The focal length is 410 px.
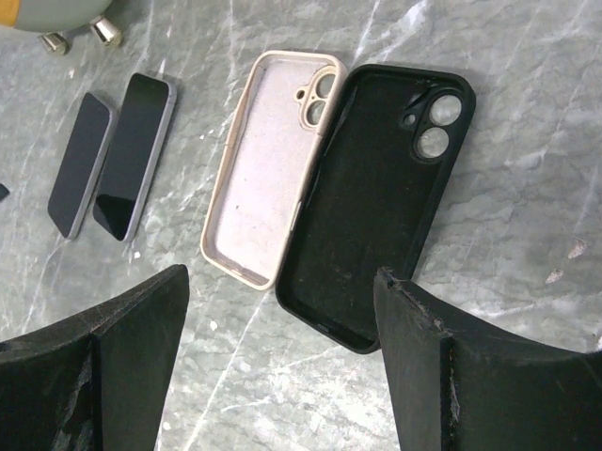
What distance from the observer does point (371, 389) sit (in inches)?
8.71

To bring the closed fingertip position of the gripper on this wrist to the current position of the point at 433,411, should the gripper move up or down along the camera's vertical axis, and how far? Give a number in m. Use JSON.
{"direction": "down", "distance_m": 0.021}

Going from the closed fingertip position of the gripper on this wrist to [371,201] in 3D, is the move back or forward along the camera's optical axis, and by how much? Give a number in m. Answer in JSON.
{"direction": "forward", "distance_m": 0.078}

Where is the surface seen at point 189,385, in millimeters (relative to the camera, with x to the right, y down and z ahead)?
(-83, 119, 303)

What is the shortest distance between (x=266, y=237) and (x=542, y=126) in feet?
0.540

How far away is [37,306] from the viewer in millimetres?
462

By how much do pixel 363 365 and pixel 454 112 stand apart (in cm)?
14.3

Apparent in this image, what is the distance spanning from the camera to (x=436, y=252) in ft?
0.682

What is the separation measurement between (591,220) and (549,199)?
18mm

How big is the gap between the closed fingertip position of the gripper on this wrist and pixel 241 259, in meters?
0.135

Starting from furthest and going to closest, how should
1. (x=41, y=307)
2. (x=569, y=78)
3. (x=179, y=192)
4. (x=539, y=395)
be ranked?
(x=41, y=307) → (x=179, y=192) → (x=569, y=78) → (x=539, y=395)

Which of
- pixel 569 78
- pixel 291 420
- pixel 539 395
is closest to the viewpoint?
pixel 539 395

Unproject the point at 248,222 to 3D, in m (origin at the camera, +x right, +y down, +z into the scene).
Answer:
(-0.036, -0.002, 0.278)

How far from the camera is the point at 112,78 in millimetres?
409

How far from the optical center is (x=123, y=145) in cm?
36.8

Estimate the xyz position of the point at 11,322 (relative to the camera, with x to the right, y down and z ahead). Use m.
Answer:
(-0.358, 0.120, 0.496)

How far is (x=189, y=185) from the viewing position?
32.5cm

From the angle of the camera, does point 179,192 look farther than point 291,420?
Yes

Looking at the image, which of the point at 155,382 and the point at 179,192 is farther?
the point at 179,192

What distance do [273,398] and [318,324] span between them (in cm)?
6.2

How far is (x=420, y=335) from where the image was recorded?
93 mm

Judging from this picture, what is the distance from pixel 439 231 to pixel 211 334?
0.584ft

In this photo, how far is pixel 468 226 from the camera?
0.656 ft

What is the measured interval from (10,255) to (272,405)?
17.63 inches

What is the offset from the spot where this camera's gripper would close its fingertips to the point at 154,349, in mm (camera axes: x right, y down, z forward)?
(-34, 17, -36)

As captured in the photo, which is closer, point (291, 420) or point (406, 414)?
point (406, 414)

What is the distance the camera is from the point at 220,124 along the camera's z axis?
310mm
